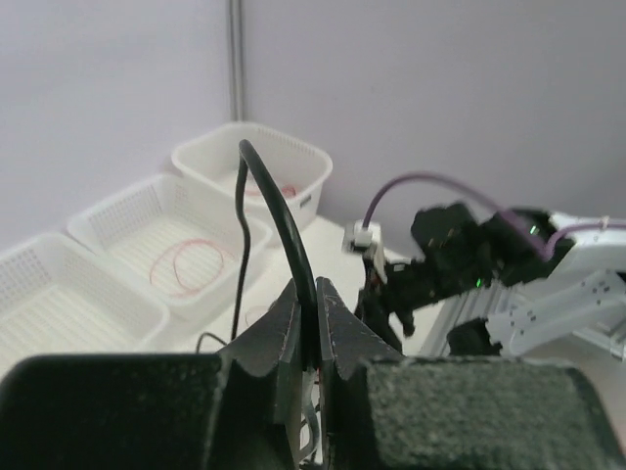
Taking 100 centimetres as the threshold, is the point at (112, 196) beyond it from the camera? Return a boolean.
false
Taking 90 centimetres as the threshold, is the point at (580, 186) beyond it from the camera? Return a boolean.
false
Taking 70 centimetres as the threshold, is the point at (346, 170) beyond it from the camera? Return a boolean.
true
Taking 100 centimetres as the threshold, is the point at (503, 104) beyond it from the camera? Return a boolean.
false
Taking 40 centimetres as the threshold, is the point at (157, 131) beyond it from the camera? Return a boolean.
true
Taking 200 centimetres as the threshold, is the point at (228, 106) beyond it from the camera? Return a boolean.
false
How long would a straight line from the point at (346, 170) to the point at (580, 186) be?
Around 49.9 centimetres, point to point.
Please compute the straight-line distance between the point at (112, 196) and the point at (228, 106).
Somewhere around 38.6 centimetres.
